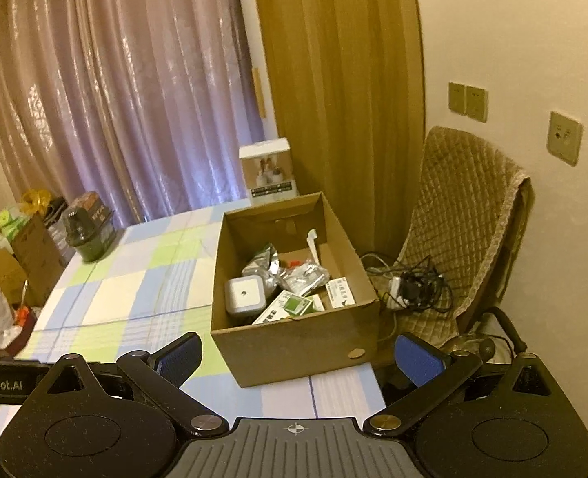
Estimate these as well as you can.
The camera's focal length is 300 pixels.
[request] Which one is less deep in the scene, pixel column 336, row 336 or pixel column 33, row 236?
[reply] pixel column 336, row 336
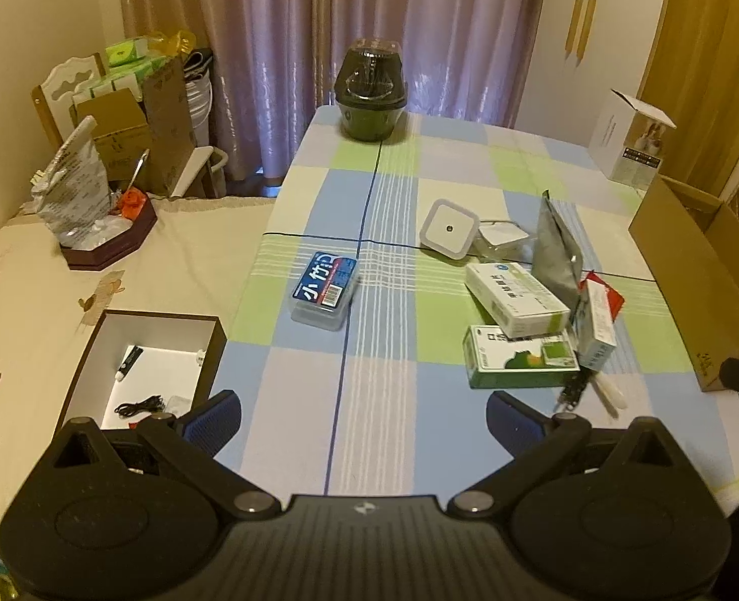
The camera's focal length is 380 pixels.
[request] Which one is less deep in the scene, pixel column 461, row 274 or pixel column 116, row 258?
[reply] pixel column 461, row 274
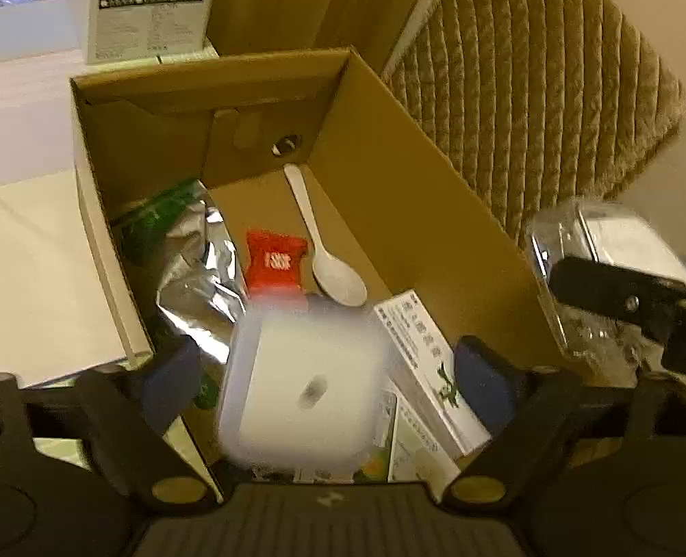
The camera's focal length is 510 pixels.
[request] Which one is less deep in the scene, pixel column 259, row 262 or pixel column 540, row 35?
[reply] pixel column 259, row 262
